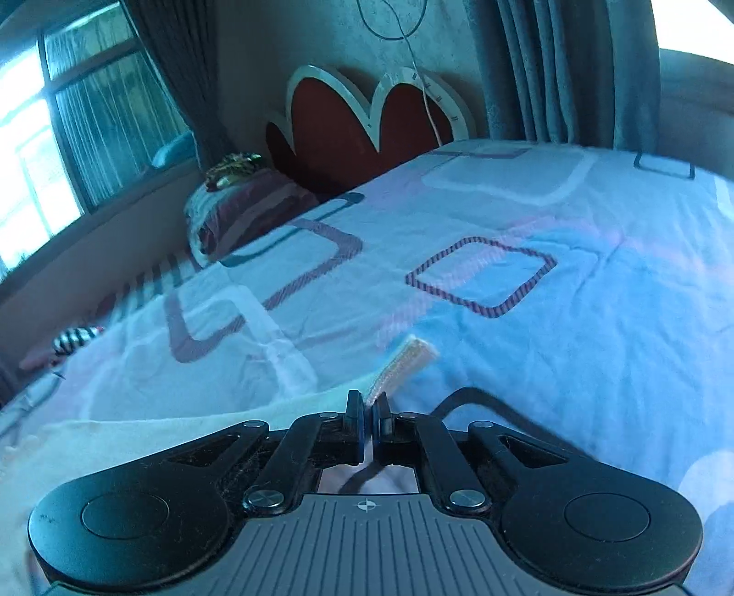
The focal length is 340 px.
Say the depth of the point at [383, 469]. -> approx. 17 cm
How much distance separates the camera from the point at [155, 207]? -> approx. 160 cm
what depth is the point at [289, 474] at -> approx. 6 cm
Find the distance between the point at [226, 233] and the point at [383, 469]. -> approx. 129 cm
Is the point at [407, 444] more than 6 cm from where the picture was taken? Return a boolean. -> true
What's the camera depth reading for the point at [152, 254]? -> approx. 167 cm
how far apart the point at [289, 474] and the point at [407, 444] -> approx. 4 cm
